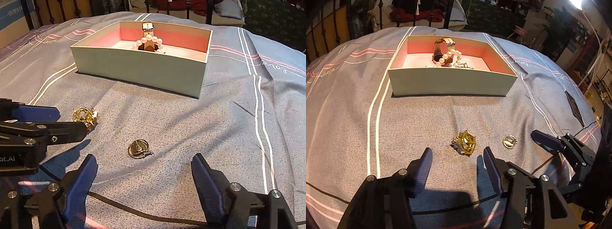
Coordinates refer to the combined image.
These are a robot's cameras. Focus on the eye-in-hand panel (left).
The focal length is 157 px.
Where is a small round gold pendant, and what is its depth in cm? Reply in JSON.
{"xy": [139, 149], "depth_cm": 13.4}
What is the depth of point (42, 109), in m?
0.147
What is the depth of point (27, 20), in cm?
79.6
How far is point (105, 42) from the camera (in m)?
0.283
